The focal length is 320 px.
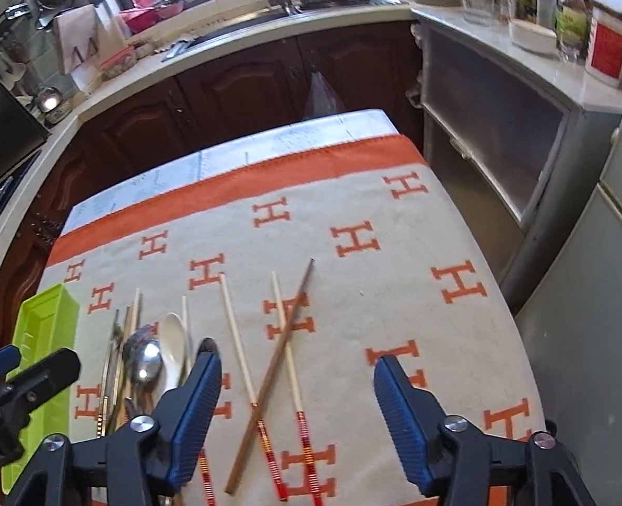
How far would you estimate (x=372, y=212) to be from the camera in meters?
0.375

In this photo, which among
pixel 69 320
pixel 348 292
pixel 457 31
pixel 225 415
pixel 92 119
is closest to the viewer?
pixel 225 415

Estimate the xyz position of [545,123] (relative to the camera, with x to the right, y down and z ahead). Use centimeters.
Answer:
(42.2, -24.3, 42.8)

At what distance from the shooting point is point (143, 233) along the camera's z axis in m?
0.439

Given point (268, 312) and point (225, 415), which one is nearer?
point (225, 415)

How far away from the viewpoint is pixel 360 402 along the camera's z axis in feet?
0.812

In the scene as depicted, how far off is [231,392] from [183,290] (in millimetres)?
143

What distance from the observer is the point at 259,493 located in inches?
8.25

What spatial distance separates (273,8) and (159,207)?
1060mm

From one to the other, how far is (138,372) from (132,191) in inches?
14.90

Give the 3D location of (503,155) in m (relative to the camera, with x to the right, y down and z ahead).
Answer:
(0.432, -0.228, 0.605)

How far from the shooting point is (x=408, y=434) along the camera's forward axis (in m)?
0.075

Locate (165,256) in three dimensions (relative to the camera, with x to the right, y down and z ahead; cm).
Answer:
(-19.4, 0.2, 39.8)

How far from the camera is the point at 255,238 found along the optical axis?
0.383 meters

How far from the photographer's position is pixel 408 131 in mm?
1065

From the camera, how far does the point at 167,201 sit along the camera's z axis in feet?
1.549

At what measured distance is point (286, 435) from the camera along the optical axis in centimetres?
23.9

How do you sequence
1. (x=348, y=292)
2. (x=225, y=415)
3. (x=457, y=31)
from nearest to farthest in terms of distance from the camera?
(x=225, y=415) < (x=348, y=292) < (x=457, y=31)

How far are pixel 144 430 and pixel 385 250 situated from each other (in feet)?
0.995

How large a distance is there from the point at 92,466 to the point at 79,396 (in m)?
0.352

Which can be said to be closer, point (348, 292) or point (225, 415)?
point (225, 415)

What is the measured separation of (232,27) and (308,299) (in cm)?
110.3
